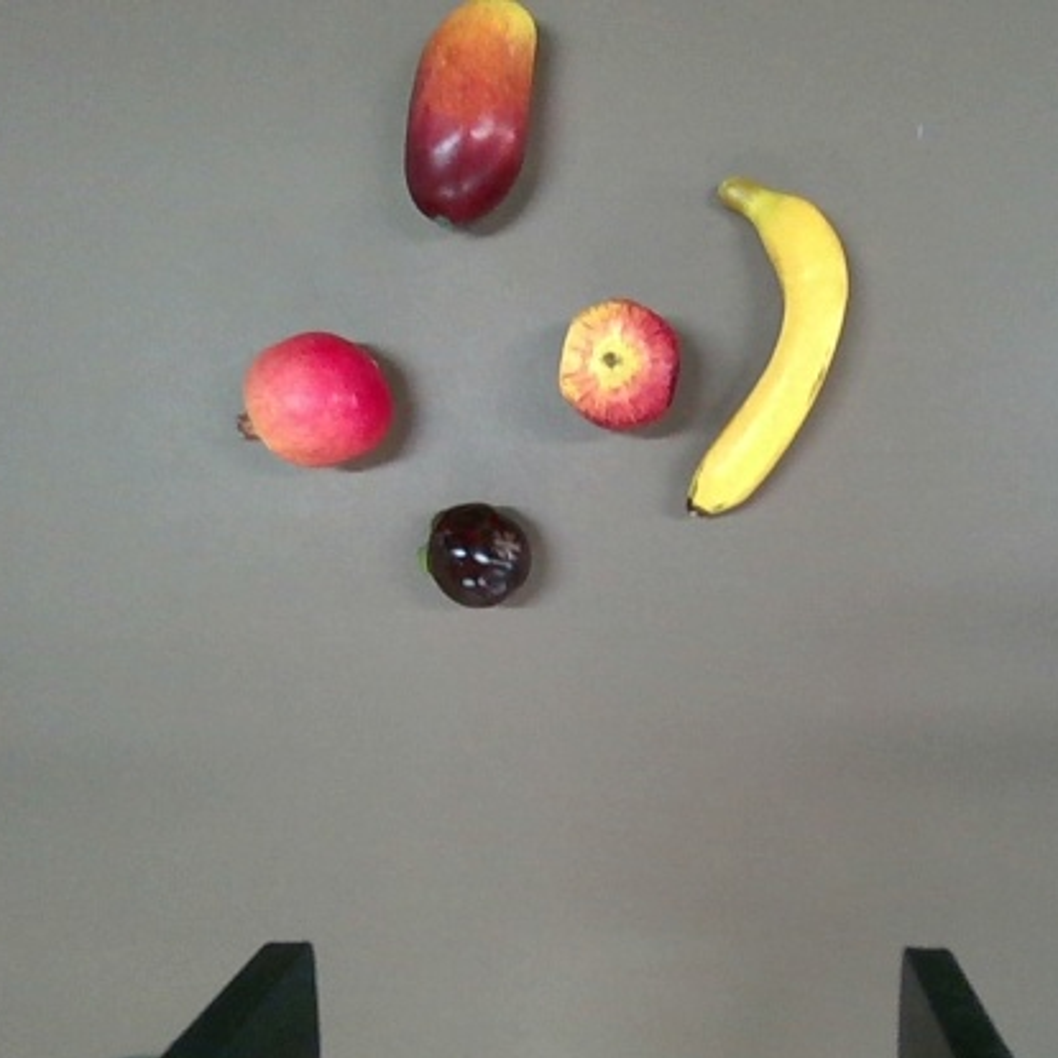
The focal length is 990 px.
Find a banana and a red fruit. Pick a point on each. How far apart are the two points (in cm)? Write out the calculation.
Banana: at (801, 241), depth ≈ 54.4 cm
Red fruit: at (318, 397), depth ≈ 54.2 cm
Gap in the image plane ≈ 27.9 cm
Depth gap = 54.4 - 54.2 = 0.2 cm
Distance = √(gap in the image plane² + depth gap²) = √(27.9² + 0.2²) = 27.9 cm
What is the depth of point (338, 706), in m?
0.627
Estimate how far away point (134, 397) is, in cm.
60.9
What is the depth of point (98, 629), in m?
0.629
